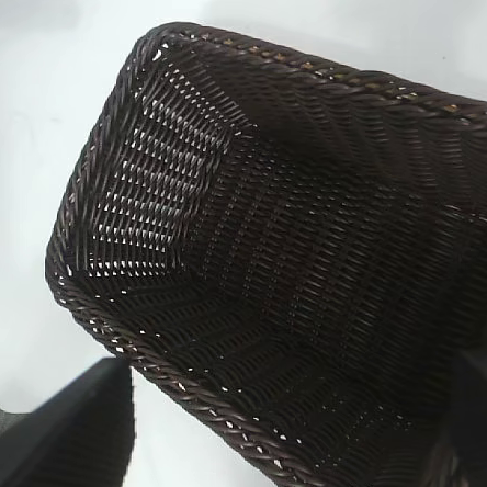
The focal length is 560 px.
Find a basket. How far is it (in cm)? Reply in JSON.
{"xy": [147, 208], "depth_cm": 40.0}
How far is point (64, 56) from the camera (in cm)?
56.6
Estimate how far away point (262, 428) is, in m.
0.276
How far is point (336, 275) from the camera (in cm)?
36.3
